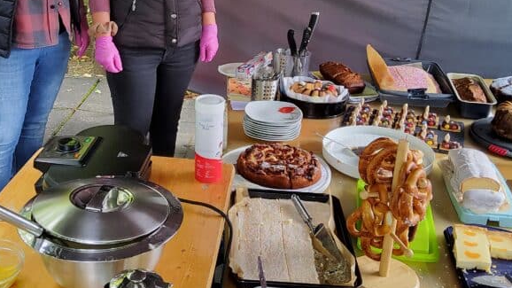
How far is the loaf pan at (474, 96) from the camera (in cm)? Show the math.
Edges: (448, 73), (487, 117)
Real span parallel to the image plane ≈ 21.1 cm
Span in pixels = √((487 − 448)² + (117 − 73)²) = 59 px
Focal length ≈ 680 px
Depth = focal length × real span ÷ span in pixels = 680 × 21.1 ÷ 59 = 243.2 cm
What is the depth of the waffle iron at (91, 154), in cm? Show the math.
Edges: (33, 162), (149, 148)
Real span parallel to the image plane ≈ 25.6 cm
Span in pixels = √((149 − 33)² + (162 − 148)²) = 117 px
Depth = focal length × real span ÷ span in pixels = 680 × 25.6 ÷ 117 = 148.8 cm
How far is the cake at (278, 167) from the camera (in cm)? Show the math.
Edges: (236, 163), (321, 171)
Real span parallel to the image plane ≈ 25.2 cm
Span in pixels = √((321 − 236)² + (171 − 163)²) = 85 px
Depth = focal length × real span ÷ span in pixels = 680 × 25.2 ÷ 85 = 201.6 cm
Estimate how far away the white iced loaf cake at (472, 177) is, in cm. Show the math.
Edges: (476, 149), (476, 213)
Real span parallel to the image plane ≈ 18.1 cm
Span in pixels = 213 − 149 = 64 px
Depth = focal length × real span ÷ span in pixels = 680 × 18.1 ÷ 64 = 192.3 cm
